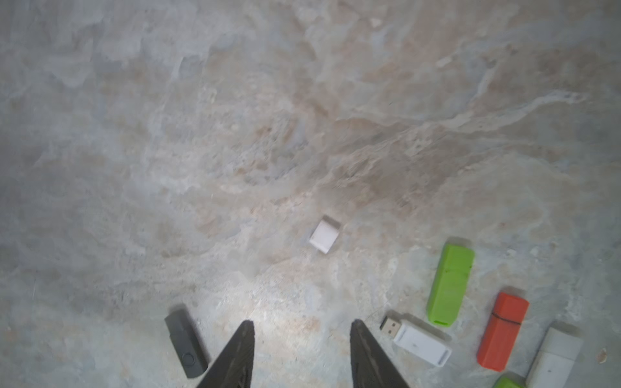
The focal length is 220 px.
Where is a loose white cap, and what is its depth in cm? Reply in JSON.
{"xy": [324, 237], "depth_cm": 17.2}
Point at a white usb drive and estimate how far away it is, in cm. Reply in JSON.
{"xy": [417, 342], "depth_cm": 17.3}
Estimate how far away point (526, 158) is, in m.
0.156
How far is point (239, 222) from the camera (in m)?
0.178
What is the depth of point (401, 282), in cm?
17.0
